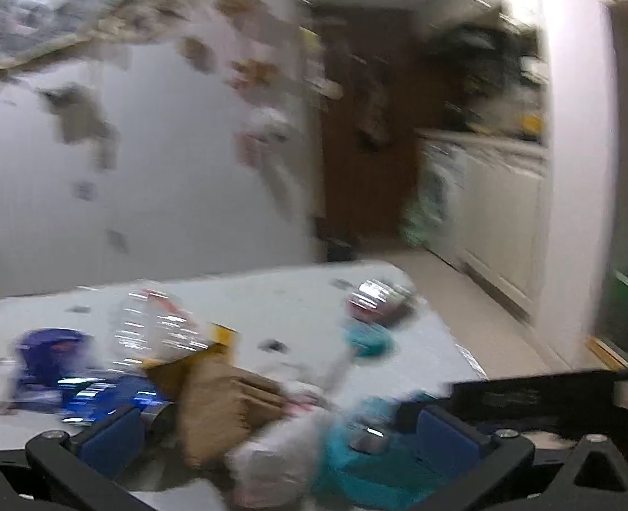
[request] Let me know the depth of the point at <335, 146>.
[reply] 321.0 centimetres.
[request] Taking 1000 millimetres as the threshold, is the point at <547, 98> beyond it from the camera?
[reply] yes
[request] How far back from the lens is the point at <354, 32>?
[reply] The depth is 300.4 centimetres.
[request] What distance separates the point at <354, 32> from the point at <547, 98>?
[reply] Roughly 195.9 centimetres in a straight line.
